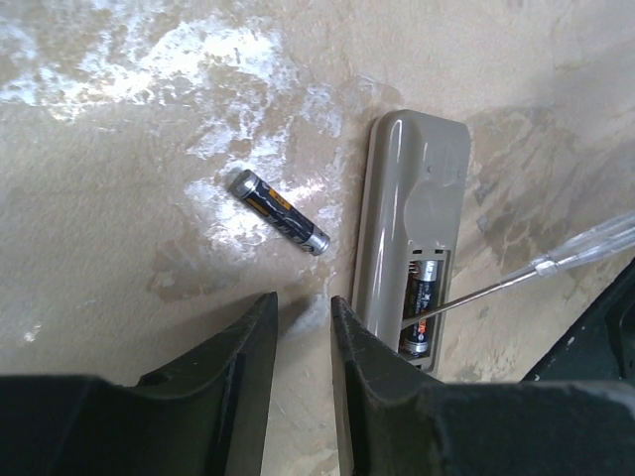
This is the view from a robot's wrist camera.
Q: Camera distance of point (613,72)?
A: I'd say 25 cm.
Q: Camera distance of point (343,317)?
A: I'd say 12 cm.
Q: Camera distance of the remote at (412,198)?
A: I'd say 15 cm.
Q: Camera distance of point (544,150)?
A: I'd say 23 cm.
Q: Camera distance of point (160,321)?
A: I'd say 13 cm.
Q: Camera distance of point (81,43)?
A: I'd say 11 cm.
